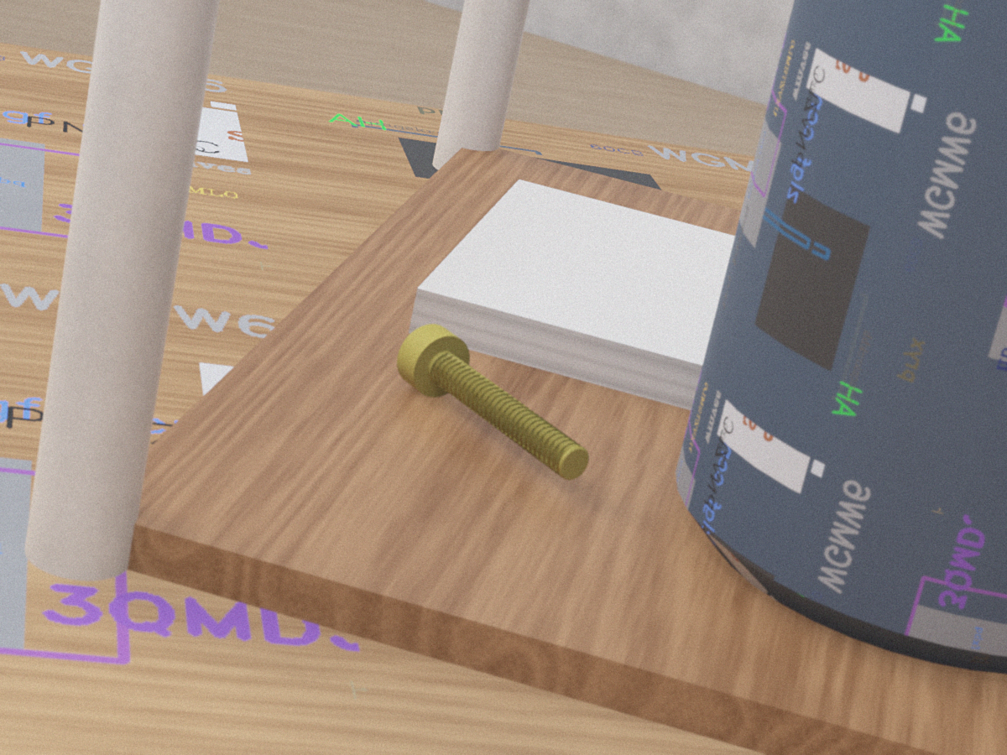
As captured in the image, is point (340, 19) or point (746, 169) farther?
point (340, 19)

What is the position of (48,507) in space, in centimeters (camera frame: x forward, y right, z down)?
(31.1, -6.3, 1.8)

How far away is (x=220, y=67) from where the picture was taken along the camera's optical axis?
3.134 meters

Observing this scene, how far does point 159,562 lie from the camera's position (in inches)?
12.51

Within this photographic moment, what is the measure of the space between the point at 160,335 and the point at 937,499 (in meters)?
0.109

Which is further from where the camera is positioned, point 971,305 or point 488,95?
point 488,95

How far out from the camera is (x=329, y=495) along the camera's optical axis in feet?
1.111

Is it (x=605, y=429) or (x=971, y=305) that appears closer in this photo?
(x=971, y=305)

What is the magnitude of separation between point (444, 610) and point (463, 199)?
0.196m

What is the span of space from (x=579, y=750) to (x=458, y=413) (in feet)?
0.307

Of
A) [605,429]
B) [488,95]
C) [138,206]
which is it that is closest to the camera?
[138,206]

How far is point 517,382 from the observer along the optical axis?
39.8 centimetres

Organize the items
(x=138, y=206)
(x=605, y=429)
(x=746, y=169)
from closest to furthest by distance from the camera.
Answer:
(x=138, y=206) → (x=605, y=429) → (x=746, y=169)

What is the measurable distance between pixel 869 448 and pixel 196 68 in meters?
0.106

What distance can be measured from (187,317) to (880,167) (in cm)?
15.6

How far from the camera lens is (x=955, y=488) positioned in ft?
1.021

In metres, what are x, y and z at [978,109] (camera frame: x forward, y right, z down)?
(0.296, 0.062, -0.035)

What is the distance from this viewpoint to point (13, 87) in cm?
53.0

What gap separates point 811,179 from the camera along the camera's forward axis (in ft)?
1.038

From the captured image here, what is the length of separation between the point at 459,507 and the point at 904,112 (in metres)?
0.092

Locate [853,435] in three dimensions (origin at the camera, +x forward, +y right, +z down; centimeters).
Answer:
(31.5, 4.9, 0.8)

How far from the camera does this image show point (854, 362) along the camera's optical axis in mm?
313

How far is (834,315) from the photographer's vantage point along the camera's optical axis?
0.314 metres
